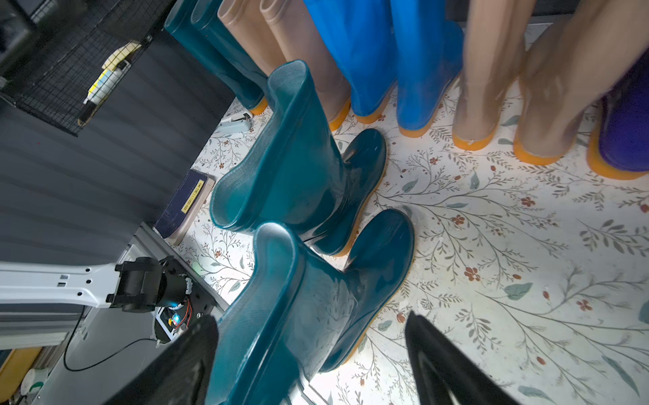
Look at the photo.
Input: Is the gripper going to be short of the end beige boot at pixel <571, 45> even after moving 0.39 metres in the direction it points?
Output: No.
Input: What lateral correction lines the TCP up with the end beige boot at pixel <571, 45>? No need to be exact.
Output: Right by 0.24 metres.
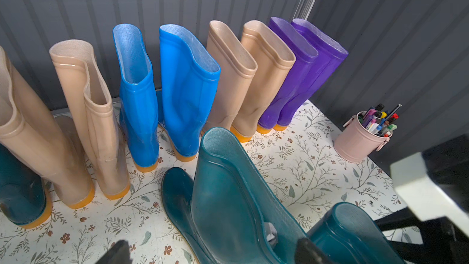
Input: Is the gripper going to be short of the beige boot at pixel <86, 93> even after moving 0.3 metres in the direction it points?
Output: No.
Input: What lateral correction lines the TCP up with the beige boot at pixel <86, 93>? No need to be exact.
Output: Left by 0.16 metres.
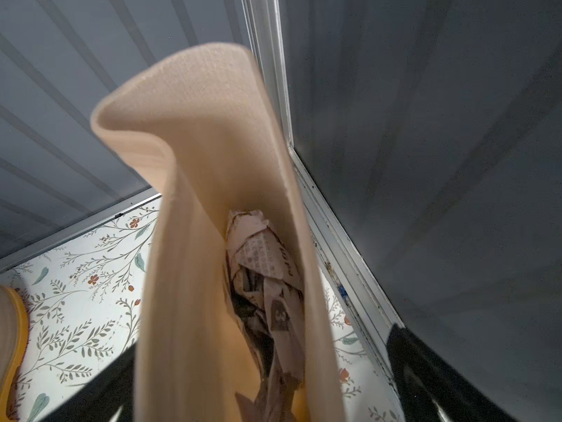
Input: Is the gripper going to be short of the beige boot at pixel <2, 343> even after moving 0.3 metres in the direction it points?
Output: No.
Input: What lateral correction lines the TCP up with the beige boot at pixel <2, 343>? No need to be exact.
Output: Left by 0.36 metres.
